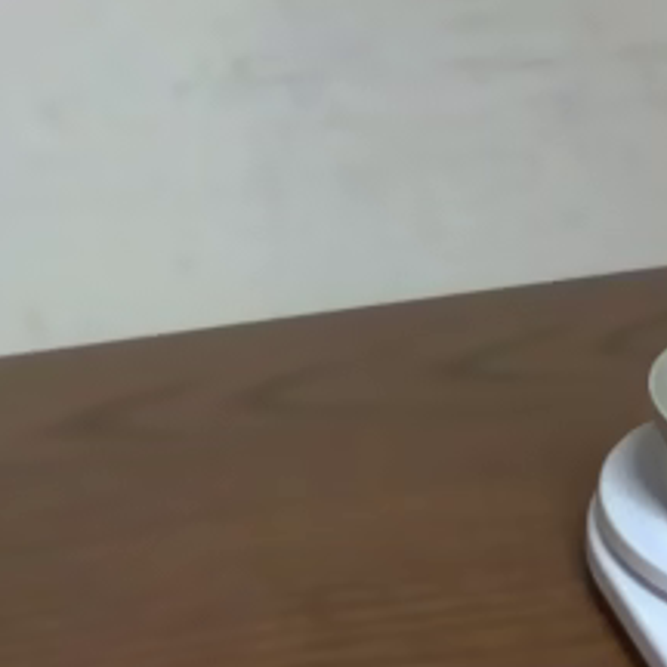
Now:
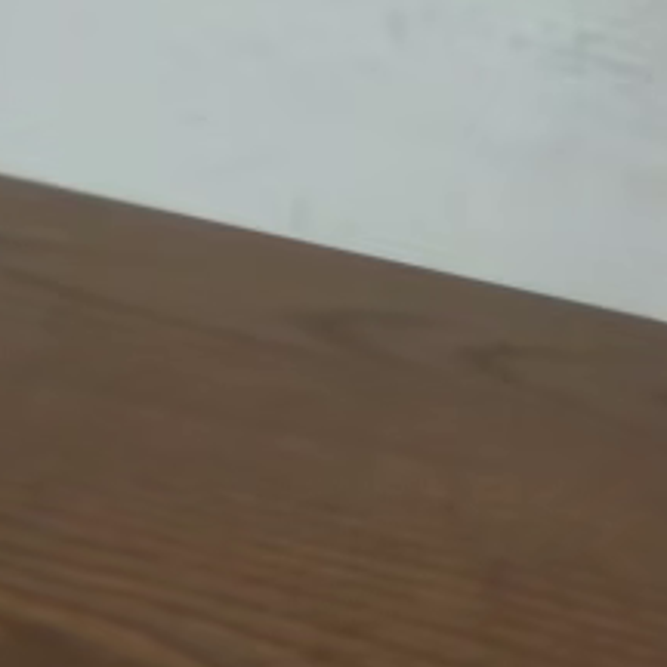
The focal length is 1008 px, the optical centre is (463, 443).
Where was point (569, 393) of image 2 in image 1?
[349, 400]
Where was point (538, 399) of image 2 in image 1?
[320, 417]
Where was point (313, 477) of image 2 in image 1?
[113, 577]
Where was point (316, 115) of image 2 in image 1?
[9, 225]
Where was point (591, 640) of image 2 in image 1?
[424, 627]
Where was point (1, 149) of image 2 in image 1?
out of view
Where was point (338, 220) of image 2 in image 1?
[73, 317]
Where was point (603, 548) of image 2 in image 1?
[416, 535]
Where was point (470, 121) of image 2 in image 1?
[163, 178]
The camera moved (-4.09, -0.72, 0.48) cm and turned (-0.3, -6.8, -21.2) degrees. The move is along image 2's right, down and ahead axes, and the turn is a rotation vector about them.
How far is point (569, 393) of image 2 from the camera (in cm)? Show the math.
Same point in image 1: (349, 400)
Lens distortion: small
With the camera's turn undone = (349, 400) rotated by (0.3, 6.8, 21.2) degrees = (490, 379)
Disparity in x = 490 - 569 = -79 px
Pixels from centre = 490 - 463 = 27 px
Depth = (focal length * move right - pixels from centre * move ahead) / disparity = (1008 * (-4.09) - 27 * 0.48) / (-79) = (-4122.72 - 12.96) / (-79) = -4135.68 / (-79) = 52.4 cm
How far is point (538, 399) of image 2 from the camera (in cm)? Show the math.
Same point in image 1: (320, 417)
Lens distortion: small
With the camera's turn undone = (320, 417) rotated by (0.3, 6.8, 21.2) degrees = (458, 384)
Disparity in x = 458 - 538 = -80 px
Pixels from centre = 458 - 463 = -5 px
Depth = (focal length * move right - pixels from centre * move ahead) / disparity = (1008 * (-4.09) - (-5) * 0.48) / (-80) = (-4122.72 - (-2.4)) / (-80) = -4120.32 / (-80) = 51.5 cm
